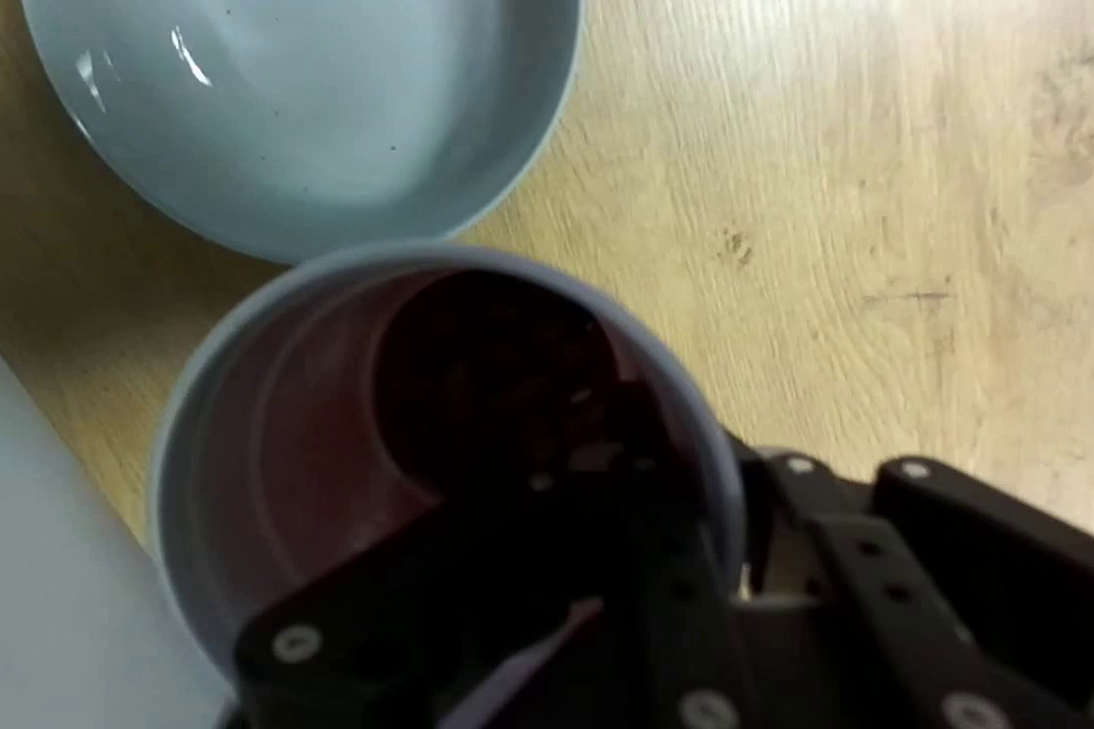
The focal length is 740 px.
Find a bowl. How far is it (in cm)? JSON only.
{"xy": [330, 125], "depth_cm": 30.6}
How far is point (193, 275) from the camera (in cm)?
33.6
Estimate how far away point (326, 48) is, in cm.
29.4
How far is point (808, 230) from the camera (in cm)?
34.9
